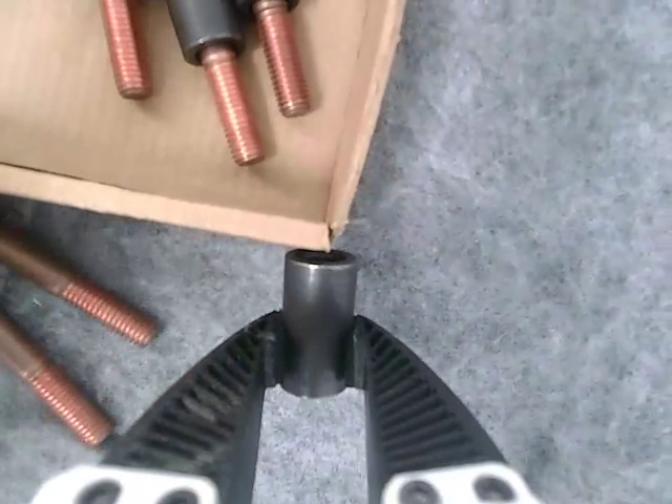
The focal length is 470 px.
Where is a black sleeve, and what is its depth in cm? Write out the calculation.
Pixel: (318, 305)
Endpoints: (313, 397), (322, 251)
Apparent size = sqrt((322 - 313)^2 + (397 - 251)^2) = 146 px
Physical size ≈ 3.7 cm
Depth = focal length * physical size / apparent size = 470 * 3.7 / 146 = 11.9 cm
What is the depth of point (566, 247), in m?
0.158
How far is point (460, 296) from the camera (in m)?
0.158
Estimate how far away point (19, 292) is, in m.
0.151
